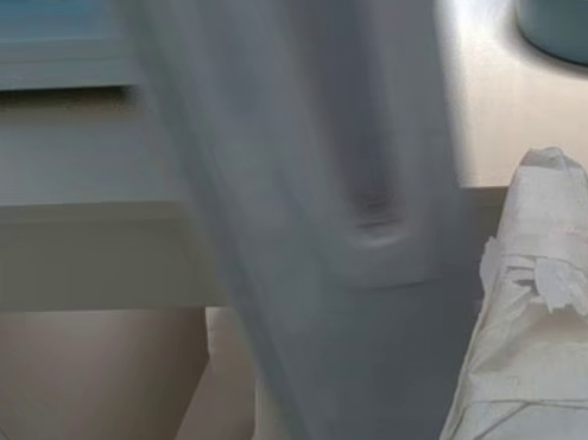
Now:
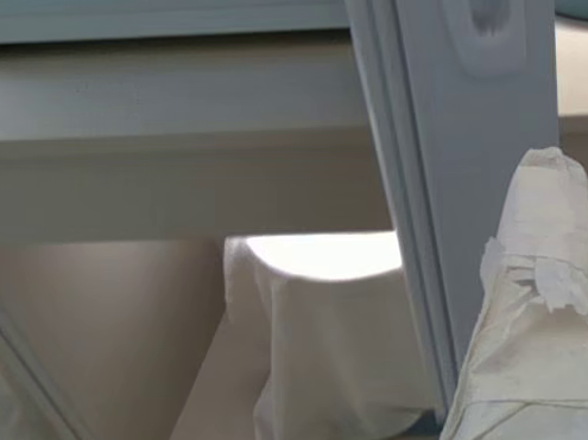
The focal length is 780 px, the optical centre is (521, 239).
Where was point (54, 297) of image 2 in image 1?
[18, 358]
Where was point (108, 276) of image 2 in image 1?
[81, 330]
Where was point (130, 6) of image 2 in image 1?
[93, 53]
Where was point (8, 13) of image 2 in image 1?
out of view
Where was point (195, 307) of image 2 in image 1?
[178, 353]
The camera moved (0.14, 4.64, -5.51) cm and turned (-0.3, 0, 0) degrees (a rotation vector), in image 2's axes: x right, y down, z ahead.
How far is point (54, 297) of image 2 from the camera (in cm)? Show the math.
Match in image 1: (18, 358)
Lens distortion: small
Without the rotation = (18, 358) rotated by (0.3, 0, 0) degrees = (18, 354)
Parallax in y = 354 − 297 = 57 px
Pixels from centre = 354 − 239 = 115 px
Depth = (focal length × move down − pixels from centre × move ahead) ÷ parallax = (780 × 4.64 − 115 × (-5.51)) ÷ 57 = (3619.2 − (-633.65)) ÷ 57 = 4252.85 ÷ 57 = 74.6 cm
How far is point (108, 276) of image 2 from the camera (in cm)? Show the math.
Match in image 1: (81, 330)
Lens distortion: small
Without the rotation = (81, 330) rotated by (0.3, 0, 0) degrees = (81, 326)
Parallax in y = 326 − 276 = 50 px
Pixels from centre = 326 − 239 = 87 px
Depth = (focal length × move down − pixels from centre × move ahead) ÷ parallax = (780 × 4.64 − 87 × (-5.51)) ÷ 50 = (3619.2 − (-479.37)) ÷ 50 = 4098.57 ÷ 50 = 82.0 cm
